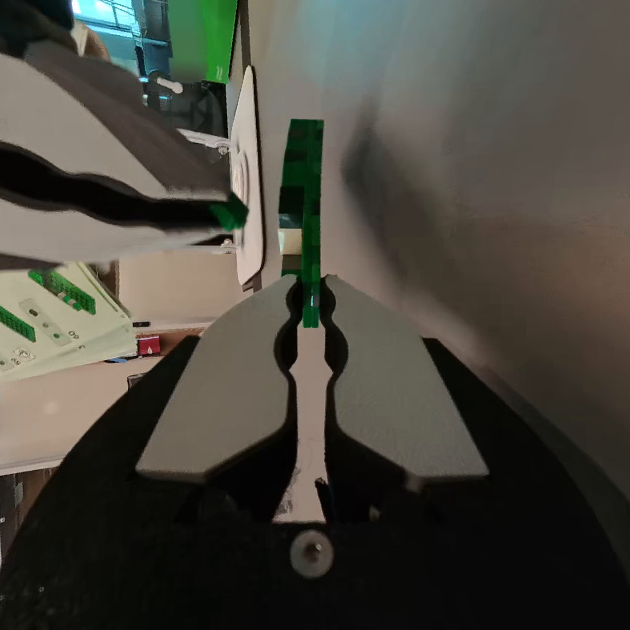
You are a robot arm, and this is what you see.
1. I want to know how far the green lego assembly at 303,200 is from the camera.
About 5.5 in.
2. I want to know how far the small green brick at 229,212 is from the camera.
About 4.6 in.
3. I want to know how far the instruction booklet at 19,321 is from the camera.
About 13.4 in.
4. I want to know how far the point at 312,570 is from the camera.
About 2.0 in.
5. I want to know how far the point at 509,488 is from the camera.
About 2.5 in.
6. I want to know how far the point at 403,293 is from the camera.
About 5.8 in.
